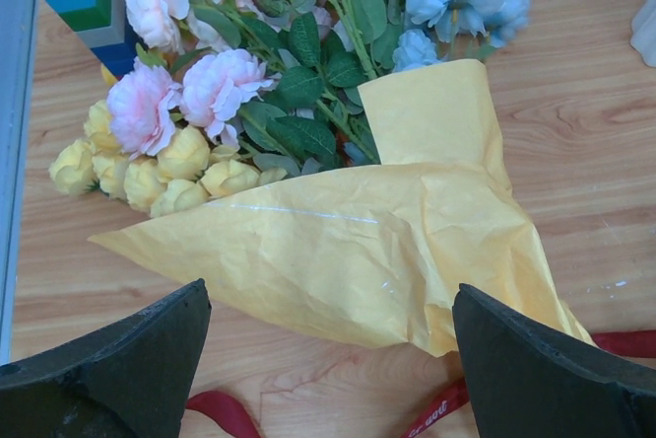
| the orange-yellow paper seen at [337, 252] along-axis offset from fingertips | 3.1in |
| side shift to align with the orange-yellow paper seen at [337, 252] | 0.1in to the right |
